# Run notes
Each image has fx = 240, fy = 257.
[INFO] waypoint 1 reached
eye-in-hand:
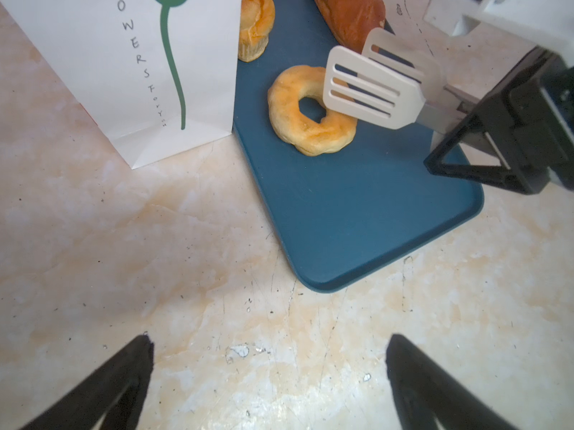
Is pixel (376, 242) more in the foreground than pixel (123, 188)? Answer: nope
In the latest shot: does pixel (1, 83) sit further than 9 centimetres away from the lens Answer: yep
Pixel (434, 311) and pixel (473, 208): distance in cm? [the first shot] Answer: 13.4
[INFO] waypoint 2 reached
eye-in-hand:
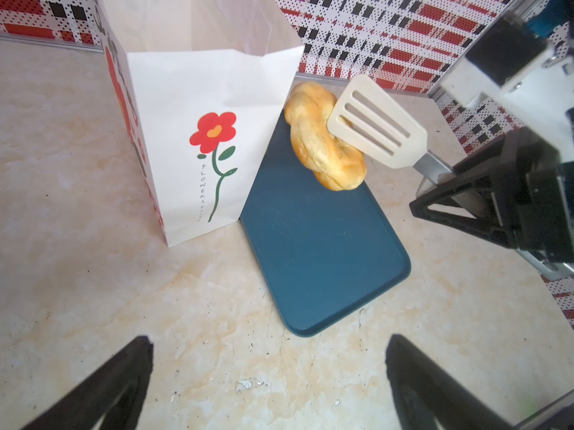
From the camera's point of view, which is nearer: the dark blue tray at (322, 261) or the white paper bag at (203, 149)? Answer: white paper bag
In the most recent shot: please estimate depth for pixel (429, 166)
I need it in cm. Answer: 22.4
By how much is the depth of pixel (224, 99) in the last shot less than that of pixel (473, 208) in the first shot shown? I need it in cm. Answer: 15.6
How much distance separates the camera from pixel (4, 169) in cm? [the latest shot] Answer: 29.5
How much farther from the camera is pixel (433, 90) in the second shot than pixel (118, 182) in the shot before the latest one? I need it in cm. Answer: 57.2
